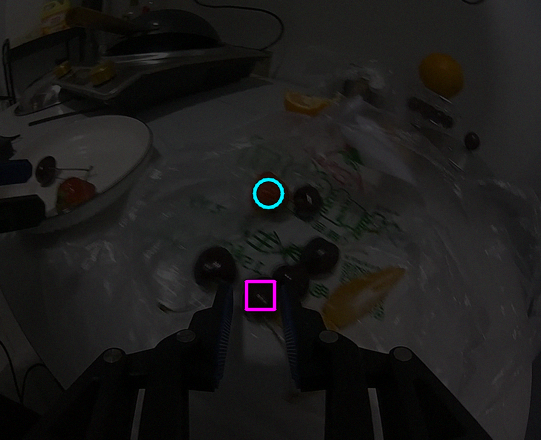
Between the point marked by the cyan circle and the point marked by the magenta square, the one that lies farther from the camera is the point marked by the cyan circle.
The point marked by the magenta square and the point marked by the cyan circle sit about 84 mm from each other.
